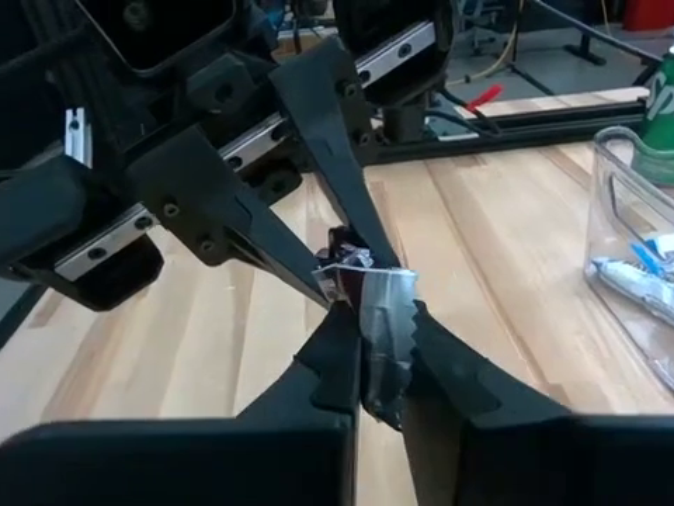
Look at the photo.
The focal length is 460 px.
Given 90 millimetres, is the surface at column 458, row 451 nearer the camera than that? Yes.
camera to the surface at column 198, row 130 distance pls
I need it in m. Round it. 0.14
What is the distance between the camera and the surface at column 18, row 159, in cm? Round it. 281
